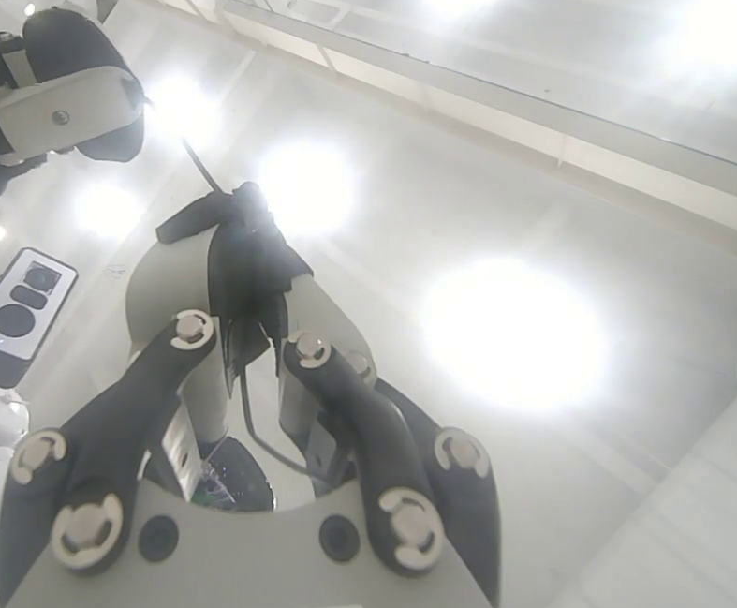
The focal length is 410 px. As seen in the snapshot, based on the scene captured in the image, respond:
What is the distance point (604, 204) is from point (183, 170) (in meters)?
4.432

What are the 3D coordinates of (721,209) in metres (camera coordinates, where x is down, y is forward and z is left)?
(-0.866, 4.293, -2.787)

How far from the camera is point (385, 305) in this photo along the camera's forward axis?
5.039 meters

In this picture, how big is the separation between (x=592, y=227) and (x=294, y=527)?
516.1cm

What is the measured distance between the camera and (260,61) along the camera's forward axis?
5118mm

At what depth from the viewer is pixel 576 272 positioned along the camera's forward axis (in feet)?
15.654

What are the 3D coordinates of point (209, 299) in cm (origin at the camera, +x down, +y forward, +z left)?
(-0.1, 10.3, 4.2)

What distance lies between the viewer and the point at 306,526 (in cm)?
6.9

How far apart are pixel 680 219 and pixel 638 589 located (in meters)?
3.186

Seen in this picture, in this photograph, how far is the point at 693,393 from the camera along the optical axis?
4.647 meters

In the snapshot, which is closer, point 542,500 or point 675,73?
point 675,73

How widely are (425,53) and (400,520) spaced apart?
18.009 ft

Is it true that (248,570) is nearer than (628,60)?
Yes

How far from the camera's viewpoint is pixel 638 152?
4.281 metres

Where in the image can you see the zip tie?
(201,170)

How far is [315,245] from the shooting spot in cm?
510.7

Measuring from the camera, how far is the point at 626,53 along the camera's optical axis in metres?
4.244

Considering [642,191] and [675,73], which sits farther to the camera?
[642,191]
